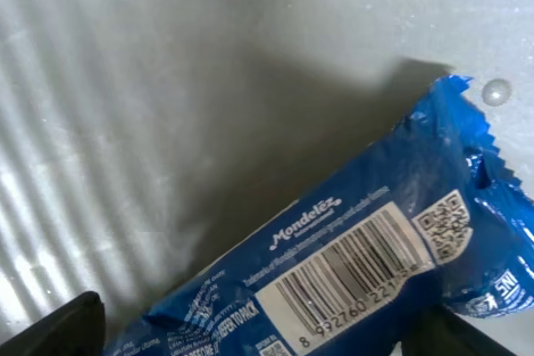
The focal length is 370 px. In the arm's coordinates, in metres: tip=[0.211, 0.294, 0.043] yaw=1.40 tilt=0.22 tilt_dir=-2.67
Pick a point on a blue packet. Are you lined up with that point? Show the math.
Blue packet: at (420, 232)
Spot straight below the gripper: (245, 313)
Error right in the picture ≈ 0.039 m
Error up in the picture ≈ 0.027 m
Picture right, in the arm's axes = (cos(yaw), sin(yaw)) = (cos(1.40), sin(1.40)) = (0.170, 0.985)
Picture up, in the arm's axes = (-sin(yaw), cos(yaw)) = (-0.985, 0.170)
Move = error right × picture right + error up × picture up = 0.039 × (0.170, 0.985) + 0.027 × (-0.985, 0.170) = (-0.020, 0.043) m
New position = tip + move = (0.211, 0.294) + (-0.020, 0.043) = (0.191, 0.337) m
Length of the move = √((-0.020)² + 0.043²) = 0.047 m
Lined up (within 0.02 m)? 0.047 ≥ 0.02, so no
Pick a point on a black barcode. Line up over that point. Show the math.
Black barcode: at (347, 280)
Spot straight below the gripper: (245, 313)
Error right in the picture ≈ 0.024 m
Error up in the picture ≈ 0.015 m
Picture right, in the arm's axes = (cos(yaw), sin(yaw)) = (cos(1.40), sin(1.40)) = (0.170, 0.985)
Picture up, in the arm's axes = (-sin(yaw), cos(yaw)) = (-0.985, 0.170)
Move = error right × picture right + error up × picture up = 0.024 × (0.170, 0.985) + 0.015 × (-0.985, 0.170) = (-0.011, 0.026) m
New position = tip + move = (0.211, 0.294) + (-0.011, 0.026) = (0.200, 0.320) m
Length of the move = √((-0.011)² + 0.026²) = 0.028 m
Already lined up (within 0.02 m)? 0.028 ≥ 0.02, so no
